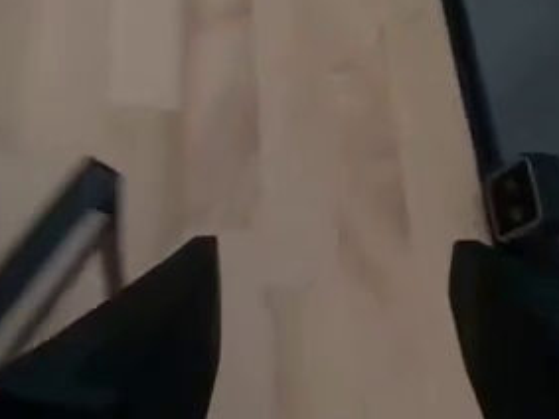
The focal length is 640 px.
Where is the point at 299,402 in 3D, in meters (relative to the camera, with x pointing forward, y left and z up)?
(0.343, -0.010, -0.100)

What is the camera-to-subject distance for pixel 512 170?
0.386 metres

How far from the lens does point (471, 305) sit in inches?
3.90

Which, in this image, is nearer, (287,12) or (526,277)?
(526,277)

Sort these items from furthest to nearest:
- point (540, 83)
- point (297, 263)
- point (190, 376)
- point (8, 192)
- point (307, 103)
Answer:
1. point (540, 83)
2. point (307, 103)
3. point (297, 263)
4. point (8, 192)
5. point (190, 376)

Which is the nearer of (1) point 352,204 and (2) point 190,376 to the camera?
(2) point 190,376

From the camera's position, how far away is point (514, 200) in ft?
1.259

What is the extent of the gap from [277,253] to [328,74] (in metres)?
0.136

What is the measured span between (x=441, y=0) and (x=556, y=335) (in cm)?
45.2

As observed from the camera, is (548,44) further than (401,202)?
Yes

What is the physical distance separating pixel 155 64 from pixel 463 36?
231mm

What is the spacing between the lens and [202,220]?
36.9cm

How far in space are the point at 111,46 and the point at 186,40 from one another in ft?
0.158

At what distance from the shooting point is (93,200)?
0.173 metres

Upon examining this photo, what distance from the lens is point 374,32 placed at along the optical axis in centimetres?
45.4

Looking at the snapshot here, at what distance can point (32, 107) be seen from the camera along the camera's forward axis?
0.371 metres

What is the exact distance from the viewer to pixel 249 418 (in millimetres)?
334

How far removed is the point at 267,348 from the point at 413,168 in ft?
0.501

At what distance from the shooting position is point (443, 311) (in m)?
0.382

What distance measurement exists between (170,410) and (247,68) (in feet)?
1.184

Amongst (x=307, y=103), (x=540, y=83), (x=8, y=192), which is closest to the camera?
(x=8, y=192)

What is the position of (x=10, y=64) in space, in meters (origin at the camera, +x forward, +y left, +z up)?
(0.379, 0.161, 0.087)

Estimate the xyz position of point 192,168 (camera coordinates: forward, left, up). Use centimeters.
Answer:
(38.1, 5.2, 2.5)
